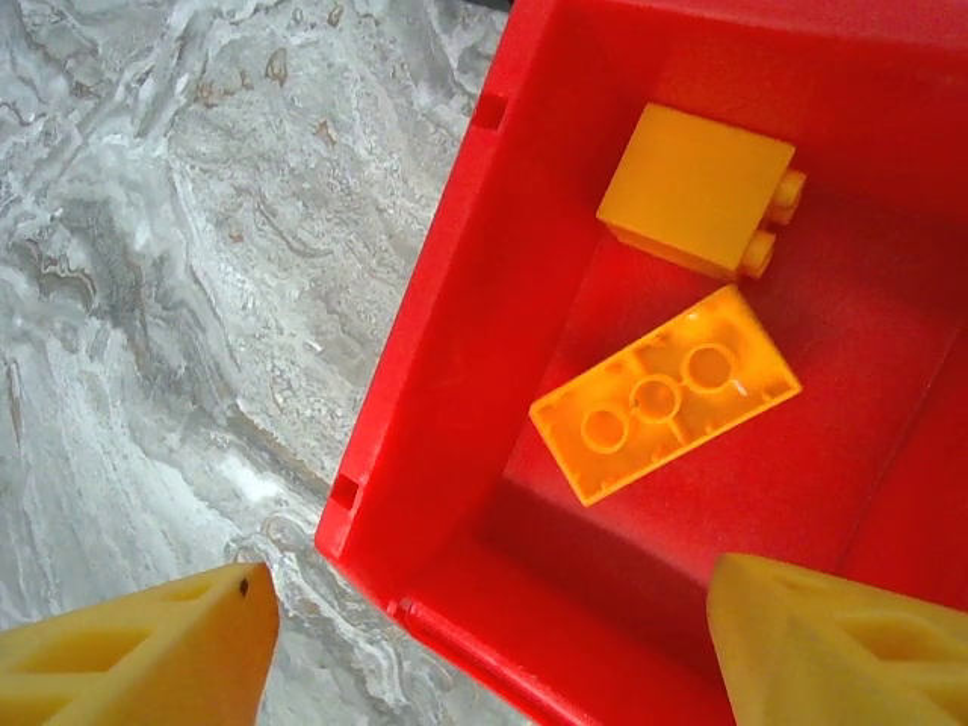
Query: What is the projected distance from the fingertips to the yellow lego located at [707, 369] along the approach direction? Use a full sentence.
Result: Depth-wise, along the approach, the yellow lego located at [707, 369] lies in front of the fingers by 6.4 cm.
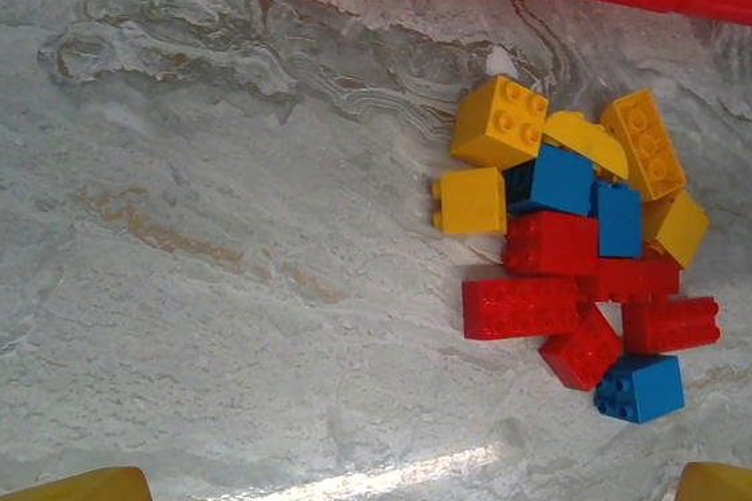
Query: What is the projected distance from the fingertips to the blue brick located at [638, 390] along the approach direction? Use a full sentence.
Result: Depth-wise, along the approach, the blue brick located at [638, 390] lies in front of the fingers by 18.0 cm.
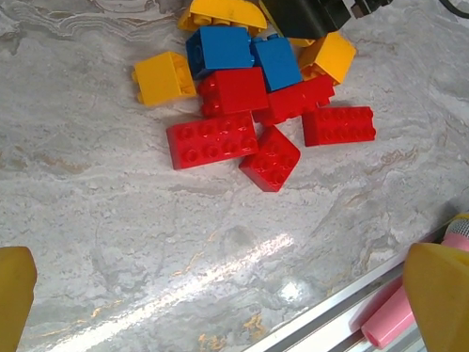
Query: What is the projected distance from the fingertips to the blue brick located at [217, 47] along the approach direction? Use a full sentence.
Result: Depth-wise, along the approach, the blue brick located at [217, 47] lies in front of the fingers by 19.7 cm.
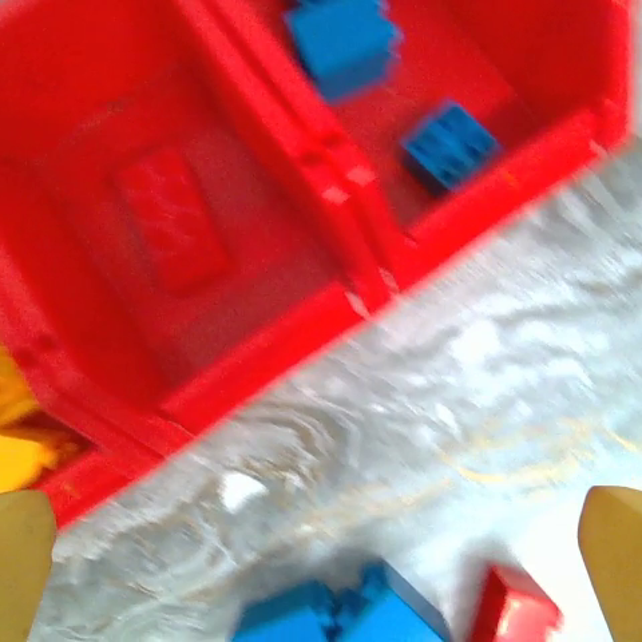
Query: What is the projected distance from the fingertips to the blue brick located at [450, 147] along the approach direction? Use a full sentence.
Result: Depth-wise, along the approach, the blue brick located at [450, 147] lies in front of the fingers by 17.7 cm.
